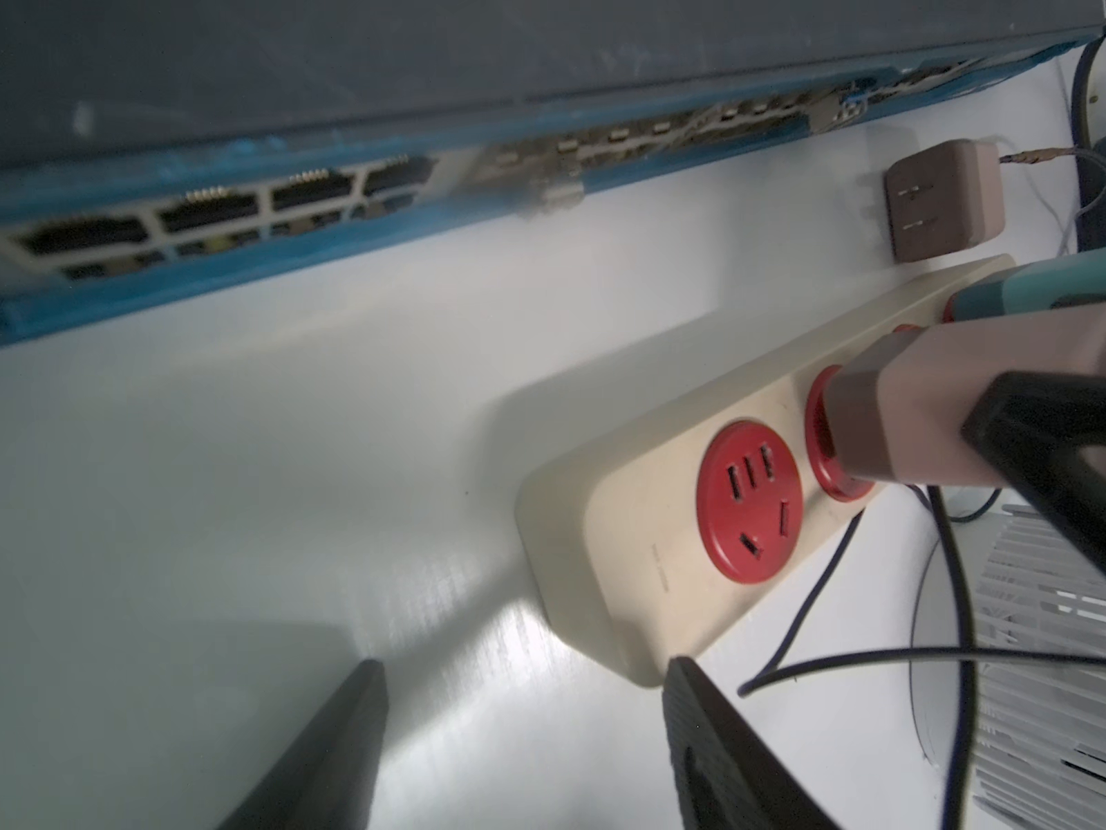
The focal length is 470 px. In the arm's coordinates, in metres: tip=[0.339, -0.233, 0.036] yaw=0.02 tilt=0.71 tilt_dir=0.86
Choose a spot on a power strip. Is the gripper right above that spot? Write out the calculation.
Power strip: at (642, 597)
Where the gripper would land: (483, 639)
Offset right in the image ~ 0.022 m
Offset up in the image ~ 0.015 m
Image right, in the arm's axes = (cos(yaw), sin(yaw)) = (cos(0.02), sin(0.02)) = (1.000, 0.020)
Image up, in the arm's axes = (-sin(yaw), cos(yaw)) = (-0.020, 1.000)
Move = offset right * image right + offset up * image up = 0.022 * (1.000, 0.020) + 0.015 * (-0.020, 1.000) = (0.022, 0.015) m
Target = tip + move = (0.339, -0.233) + (0.022, 0.015) = (0.361, -0.218) m
Distance to move = sqrt(0.022**2 + 0.015**2) = 0.027 m
Lined up (within 0.02 m)? 0.027 >= 0.02, so no
